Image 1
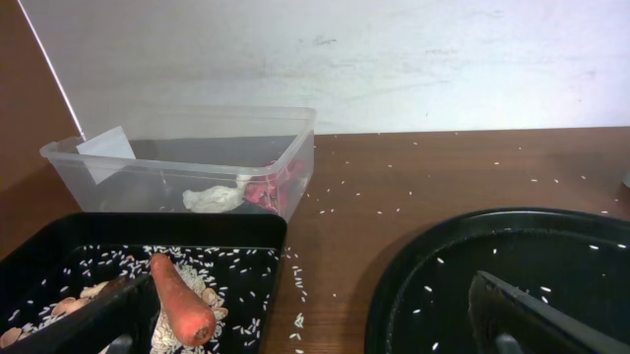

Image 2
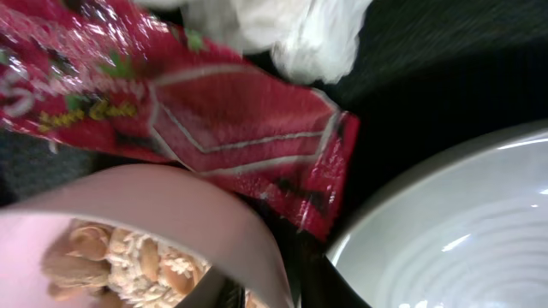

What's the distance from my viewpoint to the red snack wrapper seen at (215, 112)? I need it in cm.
9 centimeters

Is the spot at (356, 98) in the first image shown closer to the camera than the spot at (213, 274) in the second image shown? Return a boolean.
false

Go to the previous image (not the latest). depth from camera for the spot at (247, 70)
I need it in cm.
57 centimeters

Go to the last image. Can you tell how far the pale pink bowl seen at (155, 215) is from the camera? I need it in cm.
8 centimeters

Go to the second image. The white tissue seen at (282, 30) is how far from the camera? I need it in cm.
8 centimeters

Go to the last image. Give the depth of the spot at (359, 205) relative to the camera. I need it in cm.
11 centimeters

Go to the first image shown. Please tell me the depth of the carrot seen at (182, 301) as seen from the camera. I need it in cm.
25 centimeters

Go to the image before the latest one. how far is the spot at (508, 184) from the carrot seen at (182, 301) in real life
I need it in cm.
42 centimeters

